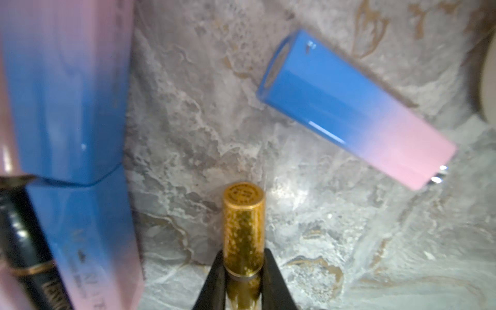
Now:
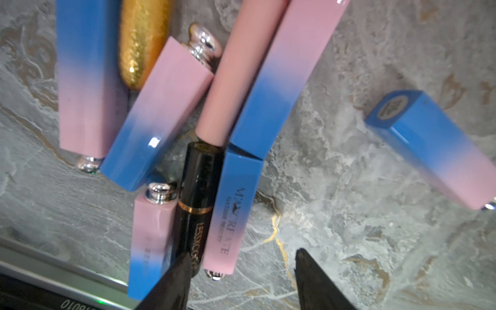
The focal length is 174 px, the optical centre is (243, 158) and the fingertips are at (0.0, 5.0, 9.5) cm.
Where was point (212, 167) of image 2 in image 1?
[13, 212]
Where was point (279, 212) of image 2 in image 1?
[185, 231]
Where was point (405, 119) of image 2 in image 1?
[280, 79]
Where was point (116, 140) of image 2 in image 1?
out of view
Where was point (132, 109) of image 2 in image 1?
out of view
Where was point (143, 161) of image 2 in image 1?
out of view
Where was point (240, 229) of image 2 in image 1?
[109, 276]
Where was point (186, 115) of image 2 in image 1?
out of view
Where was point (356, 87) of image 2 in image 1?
[229, 44]
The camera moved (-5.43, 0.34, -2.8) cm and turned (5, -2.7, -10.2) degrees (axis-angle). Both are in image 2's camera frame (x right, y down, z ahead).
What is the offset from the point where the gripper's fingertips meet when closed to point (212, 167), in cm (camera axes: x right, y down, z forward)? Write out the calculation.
In image 1: (13, 212)
Lens distortion: small
Without the rotation = (13, 212) rotated by (-5, 2.7, 10.2) degrees = (23, 185)
Parallax in x = 23 - 212 = -189 px
Pixels from centre = 23 - 243 = -220 px
Depth = (focal length * move right - pixels from centre * move ahead) / parallax = (174 * (-5.43) - (-220) * (-2.8)) / (-189) = (-944.82 - 616) / (-189) = -1560.82 / (-189) = 8.3 cm
Right of the camera = (x - centre x) * depth / focal length = (212 - 243) * 8.3 / 174 = -1.5 cm
Down from the camera = (y - centre y) * depth / focal length = (167 - 158) * 8.3 / 174 = 0.4 cm
From the fingertips = (right, down, depth) - fingertips = (-1.5, 0.4, 8.3) - (0.0, 5.0, 9.5) = (-1.5, -4.6, -1.2) cm
Between the fingers? no
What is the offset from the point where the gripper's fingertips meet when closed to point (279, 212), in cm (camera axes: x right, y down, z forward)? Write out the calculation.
In image 1: (185, 231)
Lens distortion: small
Without the rotation = (185, 231) rotated by (-5, 2.7, 10.2) degrees = (178, 237)
Parallax in x = 178 - 279 = -101 px
Pixels from centre = 178 - 243 = -65 px
Depth = (focal length * move right - pixels from centre * move ahead) / parallax = (174 * (-5.43) - (-65) * (-2.8)) / (-101) = (-944.82 - 182) / (-101) = -1126.82 / (-101) = 11.2 cm
Right of the camera ~ 2.3 cm
Down from the camera ~ 3.3 cm
From the fingertips = (right, down, depth) - fingertips = (2.3, 3.3, 11.2) - (0.0, 5.0, 9.5) = (2.3, -1.7, 1.7) cm
Between the fingers? no
